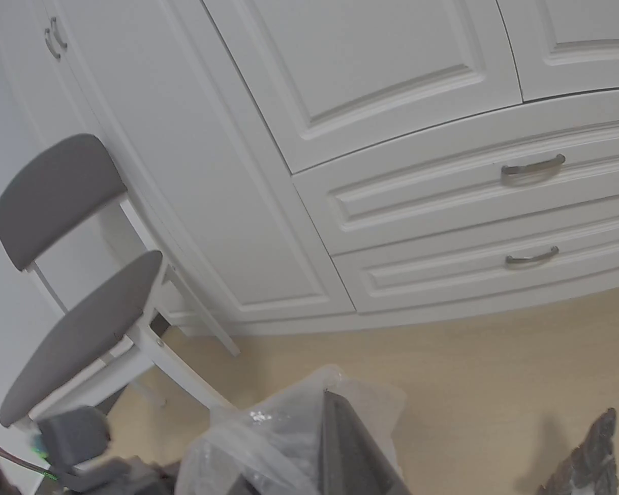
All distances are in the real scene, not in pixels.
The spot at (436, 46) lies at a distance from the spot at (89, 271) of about 118.2cm.
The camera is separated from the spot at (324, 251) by 55.6cm.
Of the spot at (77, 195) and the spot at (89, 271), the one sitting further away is the spot at (89, 271).
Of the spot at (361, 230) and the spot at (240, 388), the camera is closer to the spot at (361, 230).
